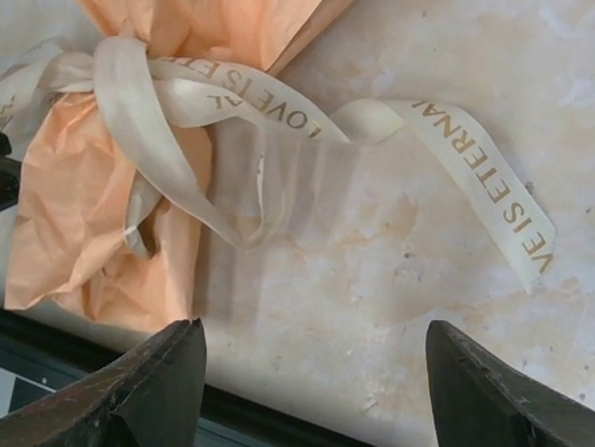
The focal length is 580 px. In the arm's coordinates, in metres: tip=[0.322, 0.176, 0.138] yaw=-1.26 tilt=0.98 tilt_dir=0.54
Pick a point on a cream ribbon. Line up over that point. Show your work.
Cream ribbon: at (178, 91)
Where the gripper would land: (398, 316)
Gap right in the picture ≈ -0.081 m
Gap up in the picture ≈ 0.093 m
Picture right, in the arm's axes = (cos(yaw), sin(yaw)) = (cos(-1.26), sin(-1.26)) = (0.306, -0.952)
Picture up, in the arm's axes = (-sin(yaw), cos(yaw)) = (0.952, 0.306)
Move = gap right * picture right + gap up * picture up = -0.081 * (0.306, -0.952) + 0.093 * (0.952, 0.306) = (0.064, 0.106) m
Target = tip + move = (0.322, 0.176) + (0.064, 0.106) = (0.386, 0.282) m
Distance to move = sqrt(0.064^2 + 0.106^2) = 0.124 m
Lined up before moving (within 0.02 m)? 0.124 >= 0.02, so no
